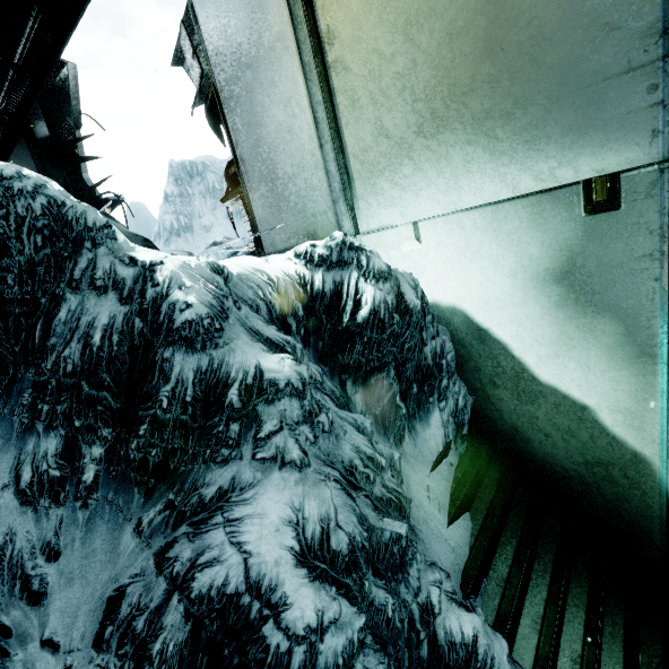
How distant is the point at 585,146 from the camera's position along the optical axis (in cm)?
174

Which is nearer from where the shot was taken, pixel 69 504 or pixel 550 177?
pixel 69 504

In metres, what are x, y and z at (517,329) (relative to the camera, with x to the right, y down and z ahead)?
(1.10, -0.03, 2.21)

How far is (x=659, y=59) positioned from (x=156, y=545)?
2.53 metres

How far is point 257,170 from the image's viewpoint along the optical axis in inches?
142

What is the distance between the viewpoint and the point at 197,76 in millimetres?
4224

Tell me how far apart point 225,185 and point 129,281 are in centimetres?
3172

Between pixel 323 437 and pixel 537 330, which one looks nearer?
pixel 323 437

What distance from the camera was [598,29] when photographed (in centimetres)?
158

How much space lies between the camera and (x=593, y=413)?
2122mm

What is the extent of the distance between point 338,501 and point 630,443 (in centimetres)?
193

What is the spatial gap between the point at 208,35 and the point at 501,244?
137 inches

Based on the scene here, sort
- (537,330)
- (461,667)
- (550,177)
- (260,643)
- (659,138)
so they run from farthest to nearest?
1. (537,330)
2. (550,177)
3. (659,138)
4. (461,667)
5. (260,643)

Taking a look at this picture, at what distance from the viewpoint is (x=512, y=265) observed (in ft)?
6.89

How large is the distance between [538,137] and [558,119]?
10 centimetres

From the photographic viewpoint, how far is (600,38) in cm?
159

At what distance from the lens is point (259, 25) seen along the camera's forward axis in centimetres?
275

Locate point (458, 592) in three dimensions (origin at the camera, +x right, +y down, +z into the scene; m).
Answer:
(0.57, 1.19, 1.66)

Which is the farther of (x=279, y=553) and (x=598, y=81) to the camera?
(x=598, y=81)

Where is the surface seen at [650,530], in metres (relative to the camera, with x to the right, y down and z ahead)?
(1.87, 1.16, 2.17)

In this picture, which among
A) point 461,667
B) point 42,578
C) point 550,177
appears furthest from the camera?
point 550,177

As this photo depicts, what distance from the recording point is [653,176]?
1.64 metres

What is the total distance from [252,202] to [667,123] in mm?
3372
